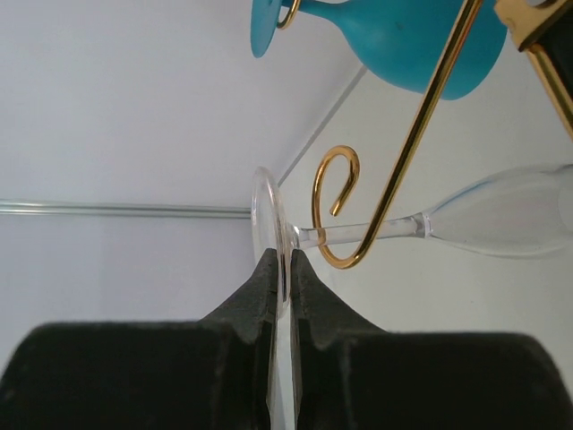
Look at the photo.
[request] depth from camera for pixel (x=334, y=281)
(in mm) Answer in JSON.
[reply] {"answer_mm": 682}
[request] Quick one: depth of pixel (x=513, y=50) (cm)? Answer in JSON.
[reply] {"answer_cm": 36.9}
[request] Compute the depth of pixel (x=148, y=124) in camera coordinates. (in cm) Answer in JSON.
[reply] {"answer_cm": 69.7}
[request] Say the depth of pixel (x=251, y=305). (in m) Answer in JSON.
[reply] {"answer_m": 0.087}
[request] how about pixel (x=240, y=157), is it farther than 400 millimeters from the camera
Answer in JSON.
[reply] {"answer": true}
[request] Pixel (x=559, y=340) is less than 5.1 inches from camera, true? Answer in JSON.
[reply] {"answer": false}
